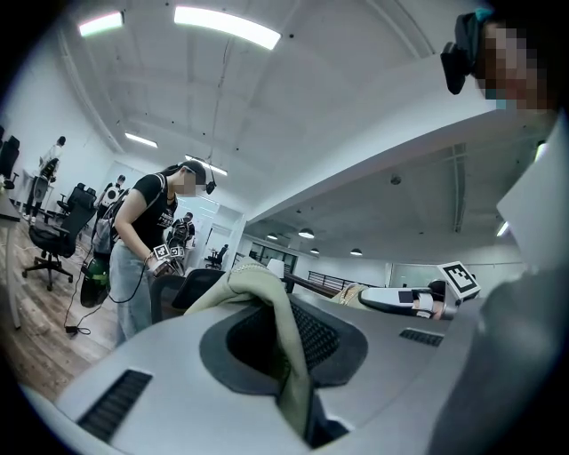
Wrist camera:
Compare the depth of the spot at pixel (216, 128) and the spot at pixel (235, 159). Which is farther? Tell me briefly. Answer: That would be the spot at pixel (235, 159).
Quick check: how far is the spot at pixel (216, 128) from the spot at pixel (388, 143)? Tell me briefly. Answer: My estimate is 3.71 meters.
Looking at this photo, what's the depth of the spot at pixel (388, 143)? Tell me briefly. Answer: It's 0.85 meters away.
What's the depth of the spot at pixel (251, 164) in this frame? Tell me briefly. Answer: About 3.95 meters from the camera.
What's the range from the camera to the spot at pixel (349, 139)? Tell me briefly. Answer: Estimated at 1.40 meters.
